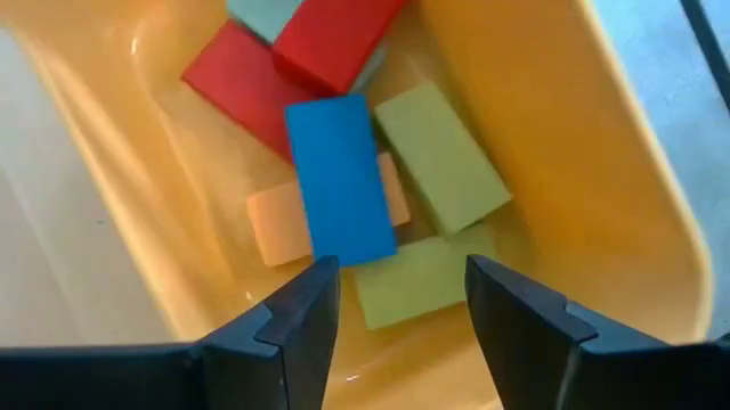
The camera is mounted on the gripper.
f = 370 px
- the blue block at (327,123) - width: 3 centimetres
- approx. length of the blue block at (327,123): 6 centimetres
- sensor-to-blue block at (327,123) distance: 14 centimetres
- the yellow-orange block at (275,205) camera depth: 14 centimetres
